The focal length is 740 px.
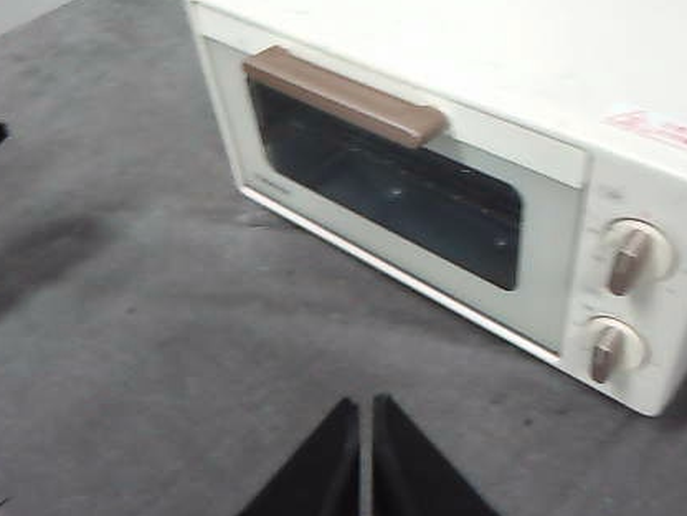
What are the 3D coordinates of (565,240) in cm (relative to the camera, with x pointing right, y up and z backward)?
(11.8, 0.9, -39.4)

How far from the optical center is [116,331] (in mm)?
562

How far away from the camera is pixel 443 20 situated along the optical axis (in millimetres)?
433

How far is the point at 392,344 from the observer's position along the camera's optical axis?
1.723 feet

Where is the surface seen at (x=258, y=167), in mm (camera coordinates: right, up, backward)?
(-68, 73, -598)

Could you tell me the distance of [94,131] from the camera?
743 mm

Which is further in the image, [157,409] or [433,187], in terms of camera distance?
[157,409]

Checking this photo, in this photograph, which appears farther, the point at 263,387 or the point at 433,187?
the point at 263,387

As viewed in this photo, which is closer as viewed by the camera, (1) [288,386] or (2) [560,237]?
(2) [560,237]

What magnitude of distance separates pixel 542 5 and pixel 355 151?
0.147m

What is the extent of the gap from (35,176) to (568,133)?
529 mm

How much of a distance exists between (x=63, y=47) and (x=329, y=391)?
22.85 inches

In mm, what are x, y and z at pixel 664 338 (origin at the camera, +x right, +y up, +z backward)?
(167, -42, -385)

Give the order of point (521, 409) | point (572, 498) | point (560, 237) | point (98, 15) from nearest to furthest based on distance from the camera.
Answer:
point (560, 237) → point (572, 498) → point (521, 409) → point (98, 15)

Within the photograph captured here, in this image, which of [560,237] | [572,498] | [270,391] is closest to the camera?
[560,237]

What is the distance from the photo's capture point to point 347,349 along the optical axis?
52.7 cm

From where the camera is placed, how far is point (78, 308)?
58.2 cm

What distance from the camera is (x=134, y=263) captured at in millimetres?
609

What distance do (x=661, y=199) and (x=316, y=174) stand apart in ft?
0.906

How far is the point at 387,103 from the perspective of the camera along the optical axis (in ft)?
1.338

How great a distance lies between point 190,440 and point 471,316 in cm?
20.3

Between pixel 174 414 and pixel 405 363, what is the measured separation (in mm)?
160

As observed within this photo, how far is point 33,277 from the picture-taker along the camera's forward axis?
611 millimetres
